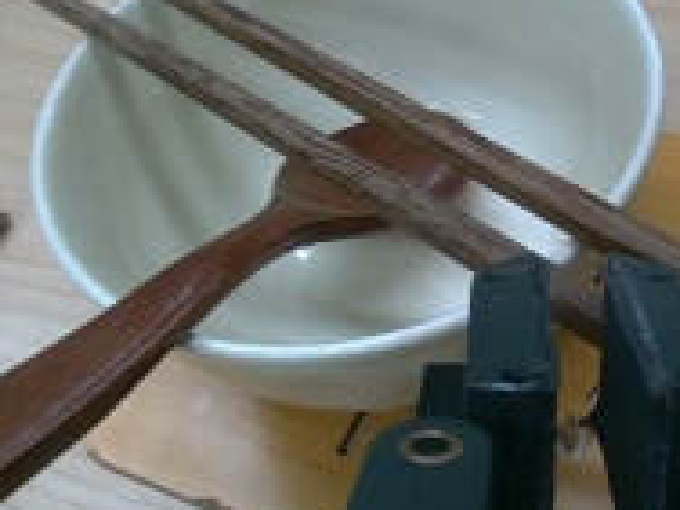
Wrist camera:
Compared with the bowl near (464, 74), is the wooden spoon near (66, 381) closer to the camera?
yes
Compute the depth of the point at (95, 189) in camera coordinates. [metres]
Somewhere near 0.169 metres.
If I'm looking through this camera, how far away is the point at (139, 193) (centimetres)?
Depth: 18.2 centimetres.
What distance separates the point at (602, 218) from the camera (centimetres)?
Roughly 10.7 centimetres from the viewpoint.
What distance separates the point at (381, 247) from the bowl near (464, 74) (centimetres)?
approx 5.1 centimetres
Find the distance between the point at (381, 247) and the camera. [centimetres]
21.6 centimetres or so.
